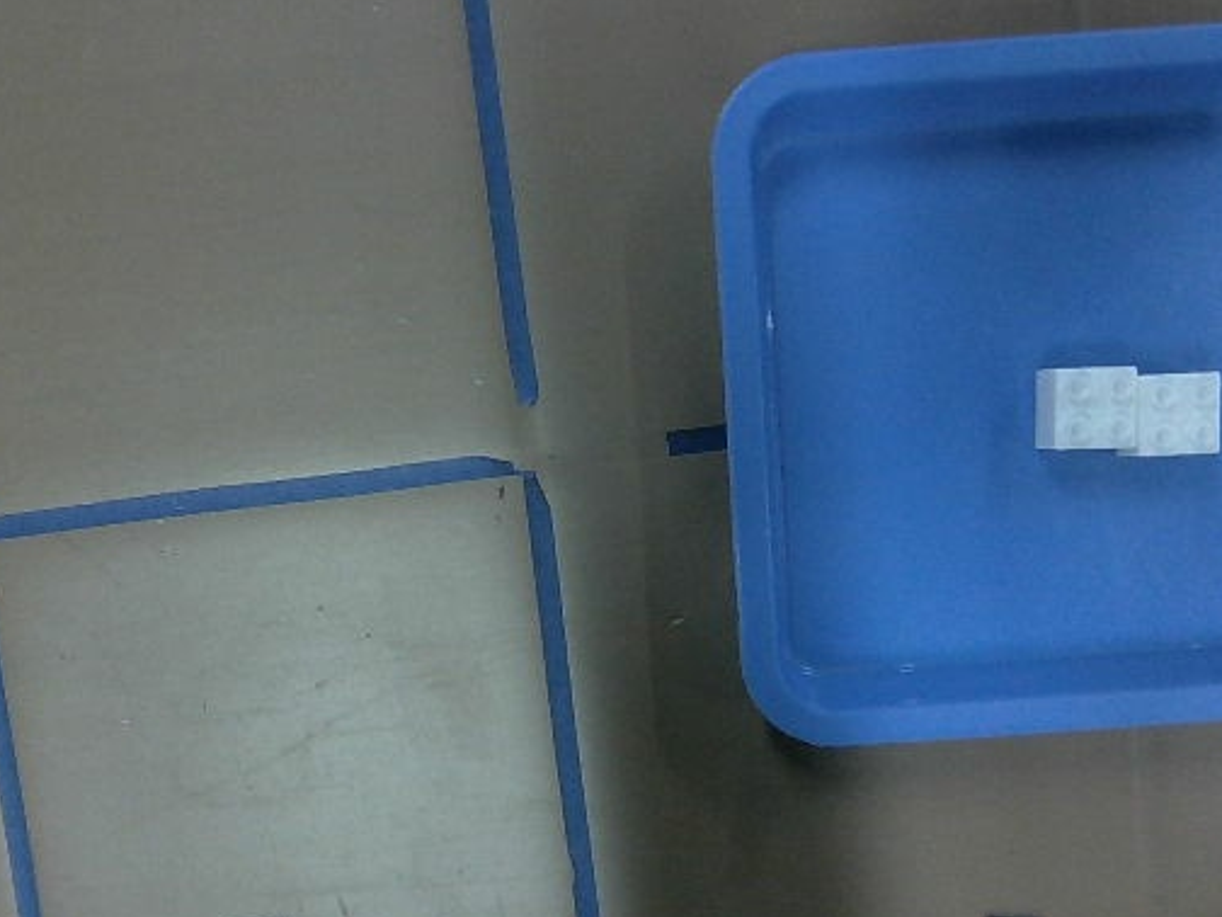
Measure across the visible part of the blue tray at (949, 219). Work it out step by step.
Physical size ≈ 26.5 cm
Opposite edges: (1014, 39), (1055, 730)
Apparent size = √((1055 - 1014)² + (730 - 39)²) = 692 px
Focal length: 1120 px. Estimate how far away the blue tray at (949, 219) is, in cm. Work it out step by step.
Distance = focal length × physical size / apparent size = 1120 × 26.5 / 692 = 42.9 cm
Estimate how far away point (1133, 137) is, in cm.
45.0
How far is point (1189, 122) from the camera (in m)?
0.449
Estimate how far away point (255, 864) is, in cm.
48.7
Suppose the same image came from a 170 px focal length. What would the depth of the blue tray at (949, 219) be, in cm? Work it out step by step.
Distance = focal length × physical size / apparent size = 170 × 26.5 / 692 = 6.5 cm
